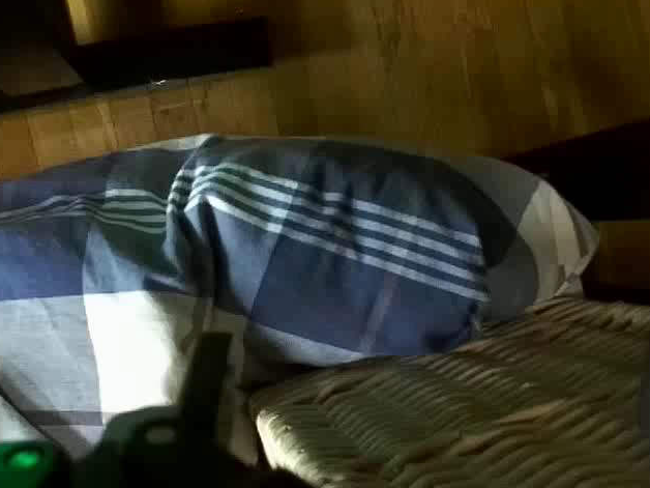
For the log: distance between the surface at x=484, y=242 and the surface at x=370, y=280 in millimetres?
78 millimeters
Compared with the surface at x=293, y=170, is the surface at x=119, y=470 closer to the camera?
Yes
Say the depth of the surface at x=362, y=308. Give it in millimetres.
488 millimeters
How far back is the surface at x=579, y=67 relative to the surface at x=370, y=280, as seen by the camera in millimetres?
815 millimeters
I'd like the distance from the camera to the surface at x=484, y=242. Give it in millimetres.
494 millimeters
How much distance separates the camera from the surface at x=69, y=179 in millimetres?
529 millimeters
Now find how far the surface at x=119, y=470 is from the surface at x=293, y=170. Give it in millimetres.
394 millimeters
